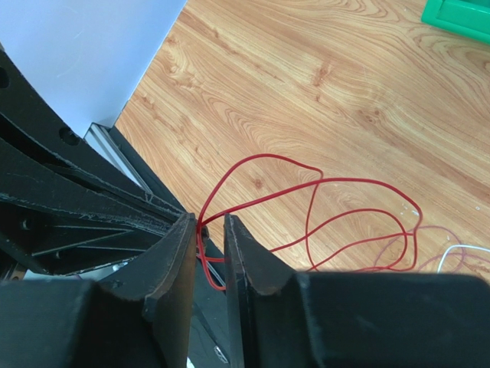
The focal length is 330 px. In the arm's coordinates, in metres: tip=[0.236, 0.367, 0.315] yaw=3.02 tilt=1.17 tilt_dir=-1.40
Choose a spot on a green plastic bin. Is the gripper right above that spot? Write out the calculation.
Green plastic bin: at (488, 21)
Spot straight below the gripper: (355, 237)
Error right in the image ≈ 0.146 m
Error up in the image ≈ 0.198 m
Image right, in the arm's axes = (cos(yaw), sin(yaw)) = (cos(3.02), sin(3.02)) = (-0.993, 0.121)
Image up, in the arm's axes = (-sin(yaw), cos(yaw)) = (-0.121, -0.993)
Move = error right × image right + error up × image up = 0.146 × (-0.993, 0.121) + 0.198 × (-0.121, -0.993) = (-0.169, -0.179) m
New position = tip + move = (0.236, 0.367) + (-0.169, -0.179) = (0.067, 0.188) m
Distance to move = √((-0.169)² + (-0.179)²) = 0.246 m
Lined up (within 0.02 m)? 0.246 ≥ 0.02, so no
